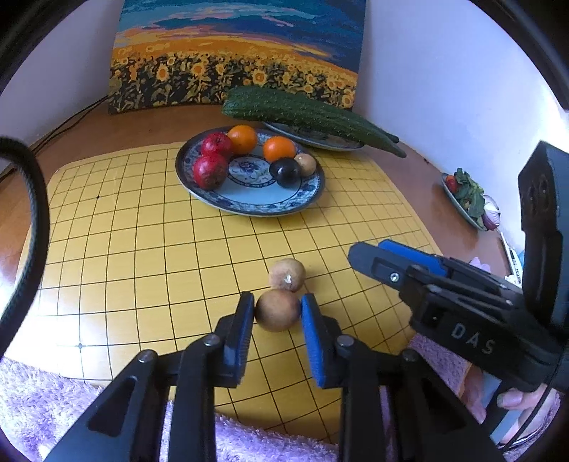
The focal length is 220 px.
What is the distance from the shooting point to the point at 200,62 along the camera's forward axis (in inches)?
10.24

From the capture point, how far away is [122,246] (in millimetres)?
136

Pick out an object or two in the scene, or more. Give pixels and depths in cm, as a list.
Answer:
- blue plate (249,206): 18.0 cm

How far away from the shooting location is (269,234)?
0.18 m

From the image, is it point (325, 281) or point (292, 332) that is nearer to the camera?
point (292, 332)

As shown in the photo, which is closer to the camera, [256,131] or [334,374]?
[334,374]

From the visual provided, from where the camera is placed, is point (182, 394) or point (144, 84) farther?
point (144, 84)

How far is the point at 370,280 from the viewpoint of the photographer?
172mm

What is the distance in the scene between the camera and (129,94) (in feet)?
0.81

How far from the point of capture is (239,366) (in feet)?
0.23

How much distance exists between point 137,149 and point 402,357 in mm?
295

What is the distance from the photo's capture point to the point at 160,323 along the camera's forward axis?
115mm

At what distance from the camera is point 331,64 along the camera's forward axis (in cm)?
32.4

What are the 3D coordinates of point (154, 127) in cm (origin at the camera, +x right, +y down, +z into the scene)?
(-17.1, -16.4, 24.5)

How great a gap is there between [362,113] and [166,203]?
55.4 cm

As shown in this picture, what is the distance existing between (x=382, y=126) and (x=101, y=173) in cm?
61.2

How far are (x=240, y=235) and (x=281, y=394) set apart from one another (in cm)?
11.8

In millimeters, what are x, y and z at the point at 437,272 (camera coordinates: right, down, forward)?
(115, 21, 122)
